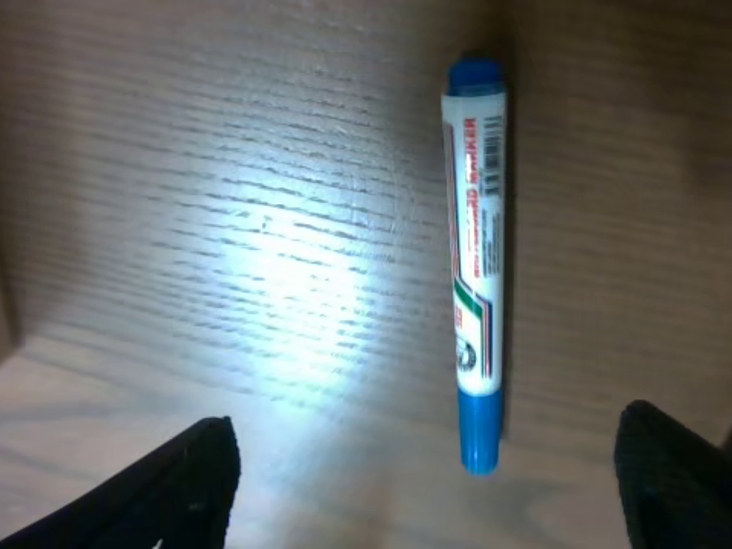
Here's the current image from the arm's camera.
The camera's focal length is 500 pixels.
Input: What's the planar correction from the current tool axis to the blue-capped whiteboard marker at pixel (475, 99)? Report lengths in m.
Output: You'd move 0.015 metres to the right and 0.059 metres up.
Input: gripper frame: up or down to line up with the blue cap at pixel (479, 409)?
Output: For pointing at the blue cap at pixel (479, 409), the required vertical shift in gripper coordinates is down.
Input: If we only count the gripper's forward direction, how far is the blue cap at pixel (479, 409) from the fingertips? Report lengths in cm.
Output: Close to 6.0 centimetres.
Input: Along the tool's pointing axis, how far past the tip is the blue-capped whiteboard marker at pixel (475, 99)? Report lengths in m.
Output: 0.054 metres.
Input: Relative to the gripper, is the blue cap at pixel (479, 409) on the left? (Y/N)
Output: N
